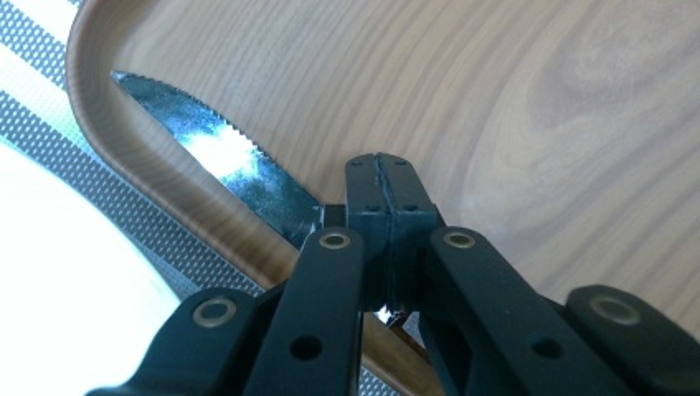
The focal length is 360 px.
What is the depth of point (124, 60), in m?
0.104
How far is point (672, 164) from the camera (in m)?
0.112
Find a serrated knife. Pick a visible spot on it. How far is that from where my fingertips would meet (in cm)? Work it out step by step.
Where the fingertips would meet: pixel (365, 182), depth ≈ 10.8 cm
Serrated knife: pixel (217, 155), depth ≈ 10.7 cm
Forward = object depth - fingertip depth = 10.7 - 10.8 = -0.1 cm
Right of the fingertips ≈ -4.4 cm
Down from the fingertips ≈ -0.8 cm
Total distance = √(forward² + right² + down²) = √((-0.1)² + (-4.4)² + (-0.8)²) = 4.5 cm
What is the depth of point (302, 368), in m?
0.046
